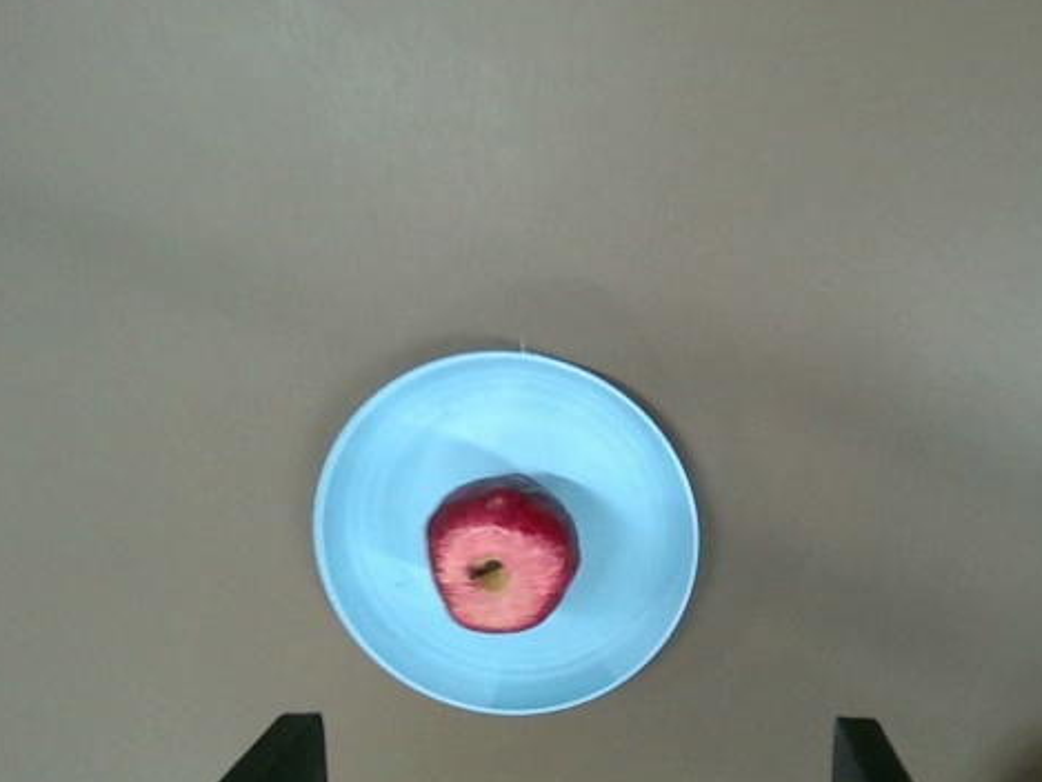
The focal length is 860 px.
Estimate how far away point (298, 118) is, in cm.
41.9
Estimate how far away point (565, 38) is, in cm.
40.9
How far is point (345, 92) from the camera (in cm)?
41.6
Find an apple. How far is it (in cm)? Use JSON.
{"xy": [505, 554], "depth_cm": 38.3}
